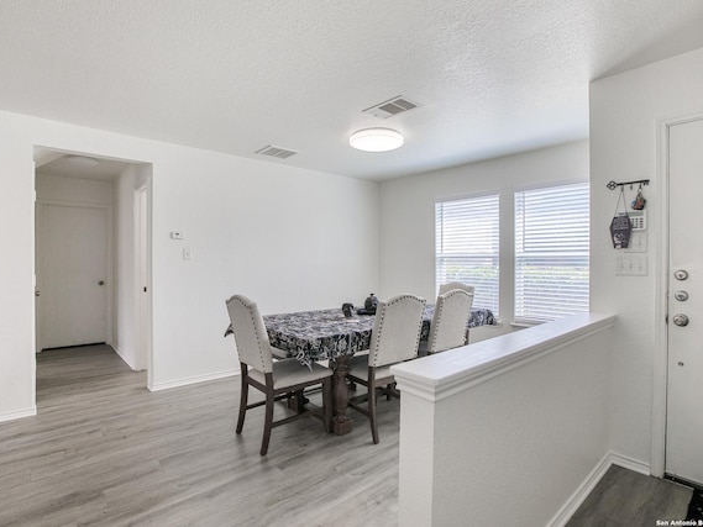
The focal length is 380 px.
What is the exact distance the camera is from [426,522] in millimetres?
1106

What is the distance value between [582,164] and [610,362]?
2.11 m

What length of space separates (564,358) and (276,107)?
249cm

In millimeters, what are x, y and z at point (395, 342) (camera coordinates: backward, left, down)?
(-2628, -317, 555)

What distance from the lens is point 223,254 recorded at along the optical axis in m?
4.13

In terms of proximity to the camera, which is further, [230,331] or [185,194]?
[185,194]

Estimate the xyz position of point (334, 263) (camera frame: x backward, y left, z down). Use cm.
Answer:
(-509, 23, 0)

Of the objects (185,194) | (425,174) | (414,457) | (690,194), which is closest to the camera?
(414,457)

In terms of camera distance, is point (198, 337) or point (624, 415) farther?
point (198, 337)

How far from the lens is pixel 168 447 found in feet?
8.33

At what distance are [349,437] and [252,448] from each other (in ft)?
2.13

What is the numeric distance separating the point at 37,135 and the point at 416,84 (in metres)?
3.02

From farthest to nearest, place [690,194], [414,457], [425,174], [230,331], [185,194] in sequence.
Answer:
[425,174]
[185,194]
[230,331]
[690,194]
[414,457]

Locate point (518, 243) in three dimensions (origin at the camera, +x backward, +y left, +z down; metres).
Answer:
(-3.96, -1.80, -0.21)

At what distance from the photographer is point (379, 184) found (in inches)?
219

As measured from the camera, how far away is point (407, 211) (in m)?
5.18

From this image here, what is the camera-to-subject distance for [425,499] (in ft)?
3.64

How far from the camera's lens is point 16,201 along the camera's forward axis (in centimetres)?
307

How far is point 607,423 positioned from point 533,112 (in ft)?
7.31

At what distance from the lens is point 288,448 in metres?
2.50

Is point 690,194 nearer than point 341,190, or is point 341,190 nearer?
point 690,194

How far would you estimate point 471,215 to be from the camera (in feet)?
14.5

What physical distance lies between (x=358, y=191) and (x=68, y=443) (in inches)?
160
